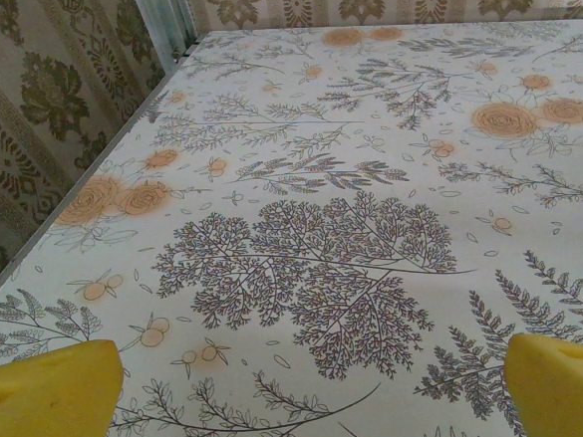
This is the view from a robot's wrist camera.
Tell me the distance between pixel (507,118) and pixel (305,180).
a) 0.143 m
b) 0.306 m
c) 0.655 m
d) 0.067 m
a) 0.143 m
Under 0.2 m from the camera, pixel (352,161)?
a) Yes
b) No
b) No
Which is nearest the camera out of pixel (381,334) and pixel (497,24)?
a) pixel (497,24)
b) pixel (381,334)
b) pixel (381,334)
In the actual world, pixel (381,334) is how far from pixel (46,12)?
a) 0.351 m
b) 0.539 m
a) 0.351 m
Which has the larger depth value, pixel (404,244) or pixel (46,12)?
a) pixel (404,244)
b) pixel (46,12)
b) pixel (46,12)
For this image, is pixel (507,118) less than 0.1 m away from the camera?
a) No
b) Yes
a) No
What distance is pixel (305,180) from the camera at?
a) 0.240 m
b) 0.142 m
a) 0.240 m
